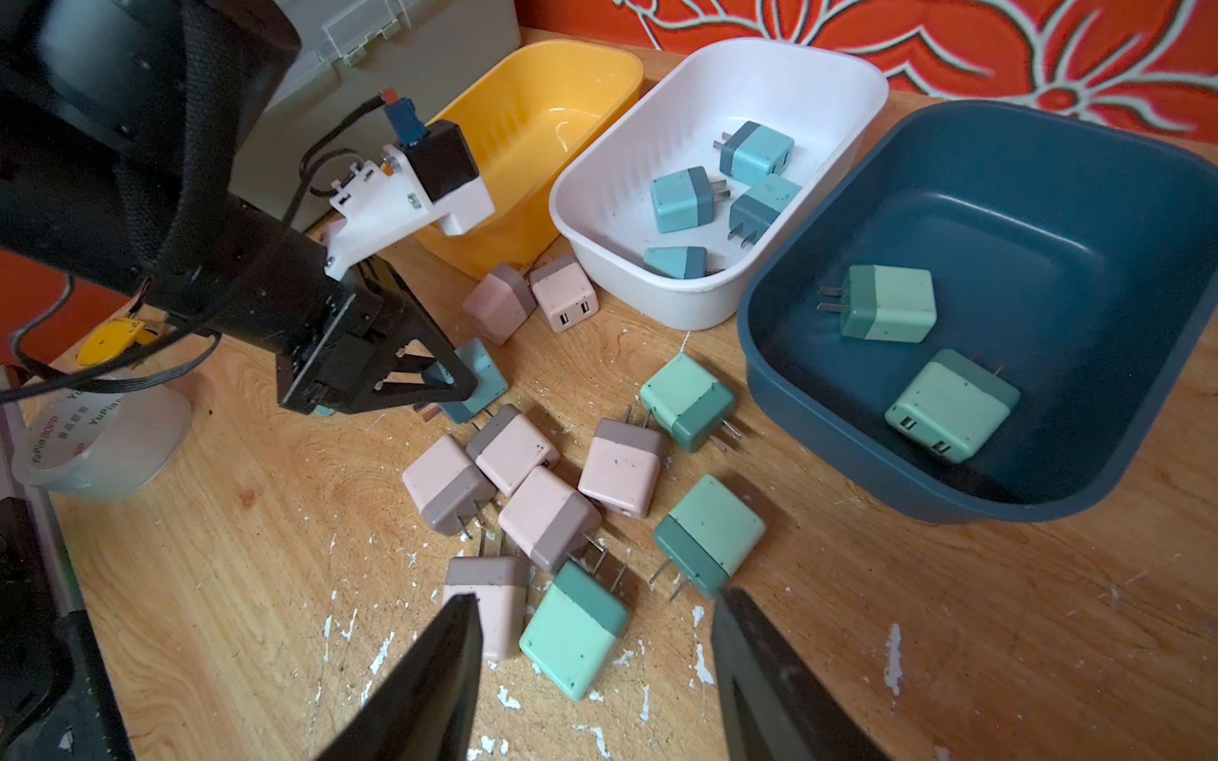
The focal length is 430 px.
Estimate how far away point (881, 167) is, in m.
0.283
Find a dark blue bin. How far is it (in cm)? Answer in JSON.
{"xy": [1055, 217], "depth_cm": 28.2}
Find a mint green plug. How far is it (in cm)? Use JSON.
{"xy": [958, 400], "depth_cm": 22.4}
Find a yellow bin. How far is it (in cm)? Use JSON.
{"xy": [535, 112], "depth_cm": 47.6}
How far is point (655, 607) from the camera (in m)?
0.233
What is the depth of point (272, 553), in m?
0.294
